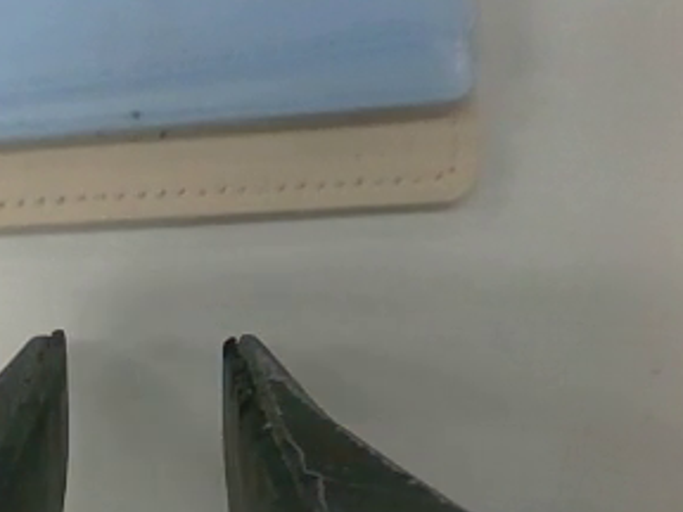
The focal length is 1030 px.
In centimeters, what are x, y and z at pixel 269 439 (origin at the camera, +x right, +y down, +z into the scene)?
(-0.7, 1.8, 10.2)

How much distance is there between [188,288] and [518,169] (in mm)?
55

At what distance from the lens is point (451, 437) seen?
0.575 ft

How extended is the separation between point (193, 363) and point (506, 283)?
52 millimetres

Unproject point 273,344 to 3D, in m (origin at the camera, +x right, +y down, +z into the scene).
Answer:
(-0.011, 0.014, 0.165)

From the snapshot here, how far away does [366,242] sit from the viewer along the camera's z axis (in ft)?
0.544

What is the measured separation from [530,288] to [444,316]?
0.015m

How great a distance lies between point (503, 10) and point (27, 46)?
0.073 meters

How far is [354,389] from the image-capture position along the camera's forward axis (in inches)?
6.69

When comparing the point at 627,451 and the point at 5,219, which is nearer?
the point at 5,219

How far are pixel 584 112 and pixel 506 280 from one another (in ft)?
0.096

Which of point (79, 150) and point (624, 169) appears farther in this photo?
point (624, 169)

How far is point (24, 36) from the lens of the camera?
147 millimetres

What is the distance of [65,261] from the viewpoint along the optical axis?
155 millimetres

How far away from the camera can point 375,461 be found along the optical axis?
99 mm

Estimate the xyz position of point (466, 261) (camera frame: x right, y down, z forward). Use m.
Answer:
(0.019, 0.001, 0.170)

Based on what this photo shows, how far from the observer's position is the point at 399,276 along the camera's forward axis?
168 millimetres

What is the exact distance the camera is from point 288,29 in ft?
0.514

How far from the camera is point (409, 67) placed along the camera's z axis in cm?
16.1

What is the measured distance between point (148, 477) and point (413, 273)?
0.177 feet
